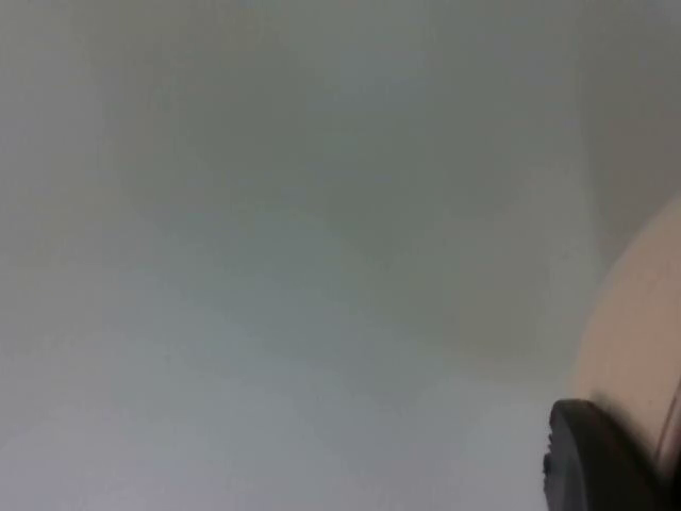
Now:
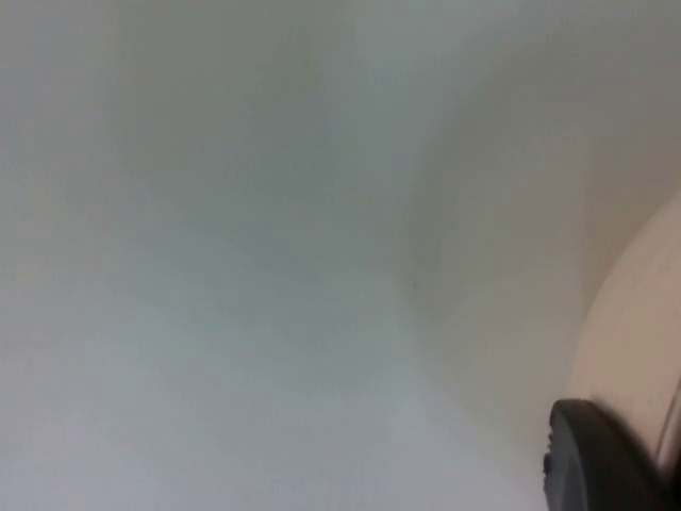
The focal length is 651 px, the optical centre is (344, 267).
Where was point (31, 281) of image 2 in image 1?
out of view
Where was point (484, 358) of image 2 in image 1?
[225, 404]
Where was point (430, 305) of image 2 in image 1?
[175, 370]
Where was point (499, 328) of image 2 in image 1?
[231, 379]
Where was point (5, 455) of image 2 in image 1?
out of view
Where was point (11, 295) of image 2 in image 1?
out of view
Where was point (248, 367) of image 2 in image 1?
[45, 441]
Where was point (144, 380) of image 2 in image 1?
out of view
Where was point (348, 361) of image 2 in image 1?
[121, 424]
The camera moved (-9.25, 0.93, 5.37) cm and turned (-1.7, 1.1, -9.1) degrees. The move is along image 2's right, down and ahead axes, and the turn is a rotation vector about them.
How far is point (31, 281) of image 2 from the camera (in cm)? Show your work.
Same point in image 1: out of view, so can't triangulate
Depth ≈ 17.6 cm
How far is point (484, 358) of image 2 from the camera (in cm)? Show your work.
Same point in image 1: (225, 404)
Lens distortion: small
Without the rotation = (225, 404) rotated by (1.7, -1.1, 9.1) degrees = (194, 363)
Parallax in x = 194 - 484 = -290 px
Pixels from centre = 194 - 344 = -150 px
Depth = (focal length × move right - pixels from centre × move ahead) / parallax = (651 × (-9.25) - (-150) × 5.37) / (-290) = (-6021.75 - (-805.5)) / (-290) = -5216.25 / (-290) = 18.0 cm
